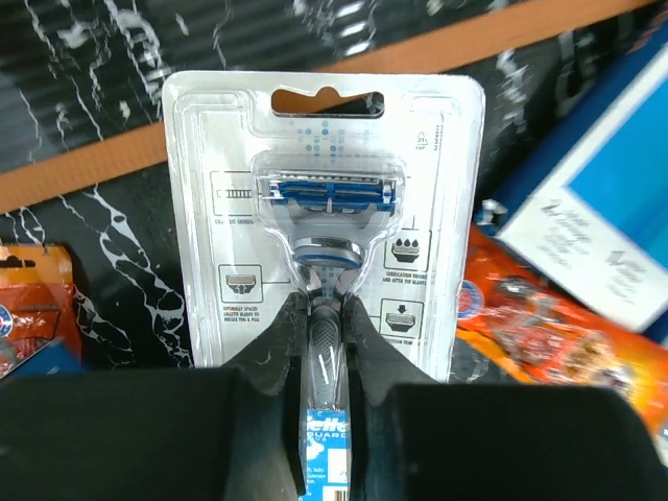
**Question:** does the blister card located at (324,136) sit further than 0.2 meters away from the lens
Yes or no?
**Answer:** no

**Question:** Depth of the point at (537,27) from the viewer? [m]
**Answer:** approximately 0.212 meters

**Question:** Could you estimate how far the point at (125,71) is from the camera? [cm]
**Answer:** approximately 23.4 centimeters

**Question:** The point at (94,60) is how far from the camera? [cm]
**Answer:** approximately 23.2 centimeters

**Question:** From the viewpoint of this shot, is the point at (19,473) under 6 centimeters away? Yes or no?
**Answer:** yes

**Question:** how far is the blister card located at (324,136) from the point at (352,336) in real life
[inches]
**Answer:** approximately 2.5 inches

